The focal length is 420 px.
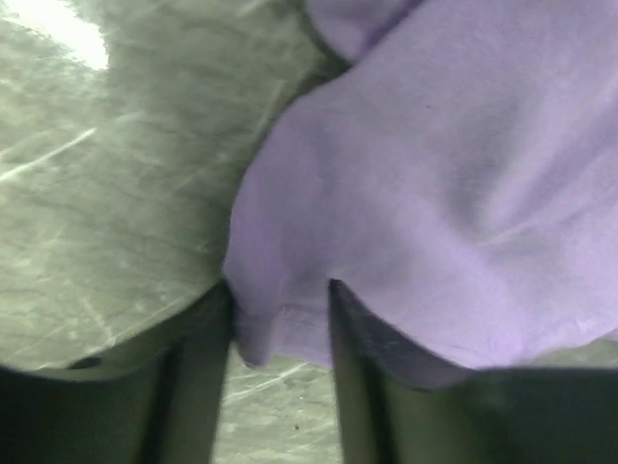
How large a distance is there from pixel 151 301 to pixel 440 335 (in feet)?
0.414

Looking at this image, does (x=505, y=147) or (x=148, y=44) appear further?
(x=505, y=147)

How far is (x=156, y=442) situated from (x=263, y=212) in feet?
0.253

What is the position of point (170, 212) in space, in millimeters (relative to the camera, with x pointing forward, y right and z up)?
(128, -43, 6)

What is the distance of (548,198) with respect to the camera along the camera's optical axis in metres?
0.139

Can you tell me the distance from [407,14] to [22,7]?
0.088 metres

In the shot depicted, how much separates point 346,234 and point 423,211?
2.7 cm

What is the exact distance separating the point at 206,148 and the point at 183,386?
66 millimetres

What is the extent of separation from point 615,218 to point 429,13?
0.344ft

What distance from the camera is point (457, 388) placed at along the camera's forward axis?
0.121ft

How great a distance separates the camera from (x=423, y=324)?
18.2 centimetres

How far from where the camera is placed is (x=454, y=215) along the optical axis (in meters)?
0.143

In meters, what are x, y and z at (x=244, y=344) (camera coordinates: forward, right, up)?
(0.162, -0.026, -0.044)

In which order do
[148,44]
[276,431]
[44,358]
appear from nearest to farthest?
[148,44] → [44,358] → [276,431]

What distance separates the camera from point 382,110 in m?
0.116

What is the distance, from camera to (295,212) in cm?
13.4

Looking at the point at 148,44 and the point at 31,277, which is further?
the point at 31,277

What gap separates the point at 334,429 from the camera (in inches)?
8.83

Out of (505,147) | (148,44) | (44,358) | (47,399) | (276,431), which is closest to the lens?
(47,399)

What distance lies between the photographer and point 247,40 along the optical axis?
0.105 m

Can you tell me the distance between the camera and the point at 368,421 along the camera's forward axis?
2.47 inches

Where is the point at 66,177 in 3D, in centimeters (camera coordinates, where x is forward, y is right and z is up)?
(11.5, -6.8, 1.5)
